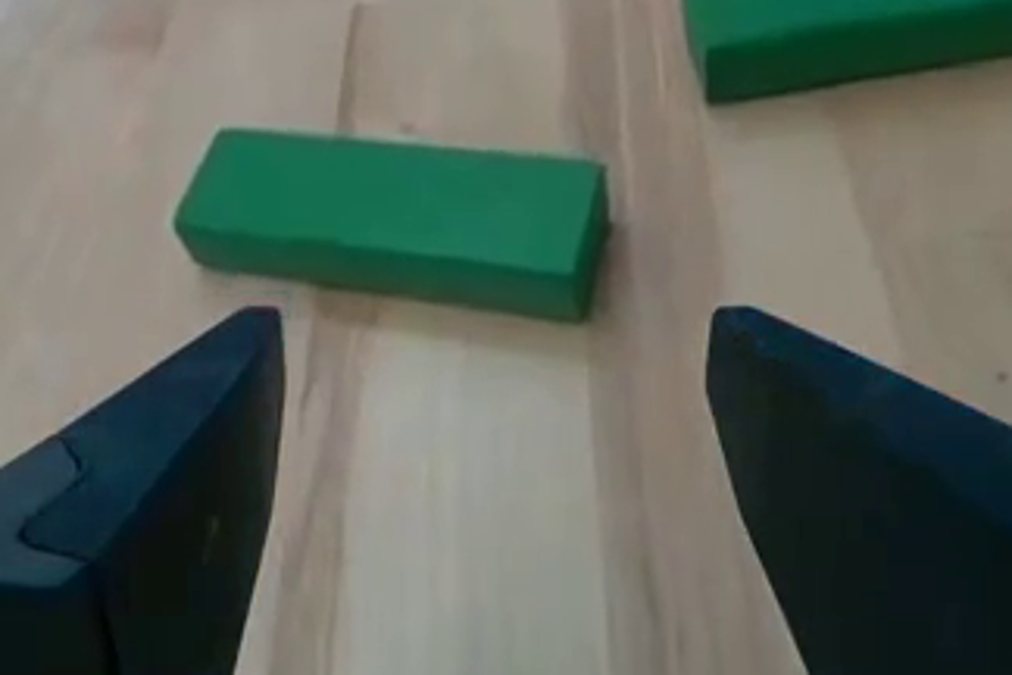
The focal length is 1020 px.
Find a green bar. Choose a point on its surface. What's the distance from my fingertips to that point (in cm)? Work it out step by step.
Where the fingertips would meet: pixel (489, 367), depth ≈ 11.0 cm
Green bar: pixel (363, 214), depth ≈ 17.5 cm
Ahead = object depth − fingertip depth = 17.5 − 11.0 = 6.5 cm
Right of the fingertips ≈ -1.6 cm
Down from the fingertips ≈ -1.5 cm
Straight-line distance = √(ahead² + right² + down²) = √(6.5² + (-1.6)² + (-1.5)²) = 6.9 cm
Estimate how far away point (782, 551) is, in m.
0.088
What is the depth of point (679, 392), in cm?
15.5
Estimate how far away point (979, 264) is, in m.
0.158
